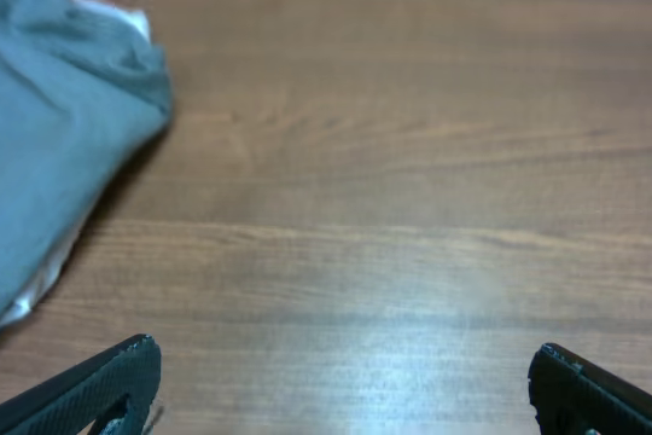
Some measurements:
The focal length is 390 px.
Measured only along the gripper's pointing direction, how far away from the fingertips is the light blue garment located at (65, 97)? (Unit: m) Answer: roughly 0.201 m
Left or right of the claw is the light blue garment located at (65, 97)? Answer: left
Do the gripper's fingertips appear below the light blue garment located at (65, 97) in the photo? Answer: yes
